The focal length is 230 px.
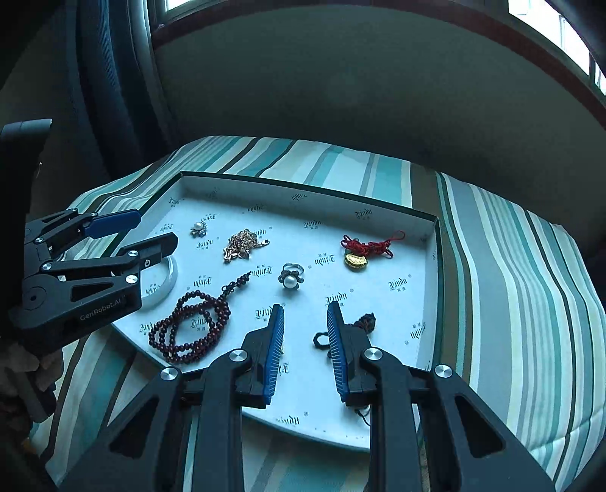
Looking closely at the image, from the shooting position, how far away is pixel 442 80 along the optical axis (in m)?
0.368

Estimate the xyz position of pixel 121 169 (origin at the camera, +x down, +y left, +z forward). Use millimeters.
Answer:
(-308, 681, 610)

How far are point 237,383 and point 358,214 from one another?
20.7 centimetres

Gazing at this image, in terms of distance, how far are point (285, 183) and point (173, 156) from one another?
37.9cm

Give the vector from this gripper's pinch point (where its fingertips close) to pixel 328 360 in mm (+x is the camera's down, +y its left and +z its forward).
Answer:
(44, -16, 32)

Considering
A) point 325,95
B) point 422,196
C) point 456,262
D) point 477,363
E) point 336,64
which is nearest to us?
point 477,363

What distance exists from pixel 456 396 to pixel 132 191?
0.542m

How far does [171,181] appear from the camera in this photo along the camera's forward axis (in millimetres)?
268

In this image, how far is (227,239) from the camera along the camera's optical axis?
0.240 meters

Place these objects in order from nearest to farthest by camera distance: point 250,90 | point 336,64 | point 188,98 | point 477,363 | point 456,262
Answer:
point 477,363 < point 456,262 < point 336,64 < point 250,90 < point 188,98

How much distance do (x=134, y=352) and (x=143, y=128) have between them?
806 mm

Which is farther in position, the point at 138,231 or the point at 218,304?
the point at 138,231

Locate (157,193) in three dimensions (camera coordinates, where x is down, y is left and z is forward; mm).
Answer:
(-78, 194, 252)

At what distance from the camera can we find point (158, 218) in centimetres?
26.3

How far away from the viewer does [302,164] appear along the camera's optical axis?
33.7 cm

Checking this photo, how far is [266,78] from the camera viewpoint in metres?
0.514

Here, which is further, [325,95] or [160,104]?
[160,104]

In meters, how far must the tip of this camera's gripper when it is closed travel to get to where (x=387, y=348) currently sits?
0.082

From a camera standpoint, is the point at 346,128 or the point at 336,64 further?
the point at 346,128

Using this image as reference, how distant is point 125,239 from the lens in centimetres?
21.7

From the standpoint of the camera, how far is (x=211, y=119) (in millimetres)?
664

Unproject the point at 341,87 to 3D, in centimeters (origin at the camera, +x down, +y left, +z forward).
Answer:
(-43.0, -9.4, 48.4)

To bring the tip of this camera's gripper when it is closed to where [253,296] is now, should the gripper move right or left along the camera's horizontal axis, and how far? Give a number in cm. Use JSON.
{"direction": "left", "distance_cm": 4.7}

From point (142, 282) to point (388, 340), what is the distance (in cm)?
25.0

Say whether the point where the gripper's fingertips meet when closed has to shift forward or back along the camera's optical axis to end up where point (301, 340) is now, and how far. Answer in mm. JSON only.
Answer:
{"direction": "forward", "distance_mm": 43}

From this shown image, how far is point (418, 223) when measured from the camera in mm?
217

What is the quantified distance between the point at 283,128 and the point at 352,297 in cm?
61.8
